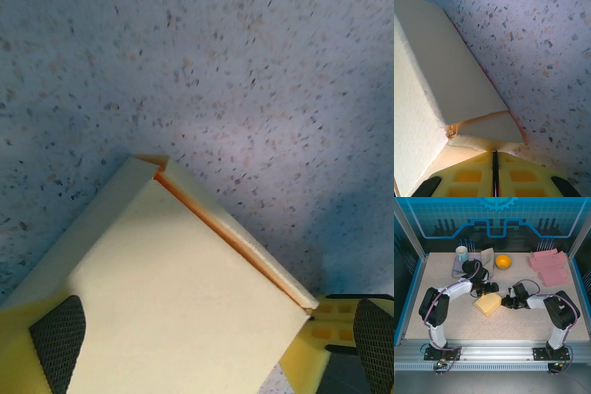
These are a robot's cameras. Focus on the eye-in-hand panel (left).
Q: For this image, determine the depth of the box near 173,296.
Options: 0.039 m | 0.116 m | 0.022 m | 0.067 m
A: 0.116 m
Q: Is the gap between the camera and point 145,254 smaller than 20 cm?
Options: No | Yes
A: Yes
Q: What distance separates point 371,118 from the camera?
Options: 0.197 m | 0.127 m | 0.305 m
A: 0.197 m
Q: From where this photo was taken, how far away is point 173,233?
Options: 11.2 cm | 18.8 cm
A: 11.2 cm
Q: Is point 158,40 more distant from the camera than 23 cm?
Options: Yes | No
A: No
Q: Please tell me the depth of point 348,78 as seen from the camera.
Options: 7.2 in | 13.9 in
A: 7.2 in
